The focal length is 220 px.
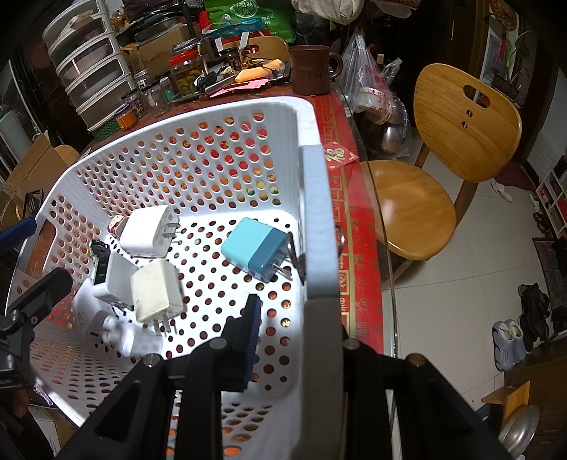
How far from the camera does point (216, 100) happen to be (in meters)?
0.49

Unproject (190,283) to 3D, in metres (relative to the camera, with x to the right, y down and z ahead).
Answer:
(-0.098, 0.055, 0.212)

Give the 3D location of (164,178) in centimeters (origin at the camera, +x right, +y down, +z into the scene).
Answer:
(-12.6, -5.7, 20.8)

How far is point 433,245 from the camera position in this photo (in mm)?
580

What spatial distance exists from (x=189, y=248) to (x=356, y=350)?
8.11 inches

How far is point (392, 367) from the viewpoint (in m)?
0.07

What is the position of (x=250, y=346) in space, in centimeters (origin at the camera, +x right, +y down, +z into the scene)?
(-1.4, 4.9, 8.4)

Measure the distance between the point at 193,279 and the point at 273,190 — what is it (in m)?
0.12

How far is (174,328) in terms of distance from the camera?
0.18 meters

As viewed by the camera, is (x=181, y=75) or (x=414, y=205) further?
(x=414, y=205)

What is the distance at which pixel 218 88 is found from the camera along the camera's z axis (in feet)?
1.56

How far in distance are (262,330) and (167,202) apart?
0.18 meters

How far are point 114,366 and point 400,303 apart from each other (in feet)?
3.38

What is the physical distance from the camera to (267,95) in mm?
459

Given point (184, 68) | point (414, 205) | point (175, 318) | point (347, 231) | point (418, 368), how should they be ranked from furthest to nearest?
1. point (414, 205)
2. point (184, 68)
3. point (347, 231)
4. point (175, 318)
5. point (418, 368)

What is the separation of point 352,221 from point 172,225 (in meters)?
0.20

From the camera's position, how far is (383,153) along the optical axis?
823mm

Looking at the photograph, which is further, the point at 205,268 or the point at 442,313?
the point at 442,313

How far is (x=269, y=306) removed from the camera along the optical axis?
7.42 inches

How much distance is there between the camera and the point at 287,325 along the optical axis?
181 mm

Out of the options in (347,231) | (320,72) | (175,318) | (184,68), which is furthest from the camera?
(184,68)

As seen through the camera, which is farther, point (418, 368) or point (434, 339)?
point (434, 339)

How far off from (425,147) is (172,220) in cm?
91.8
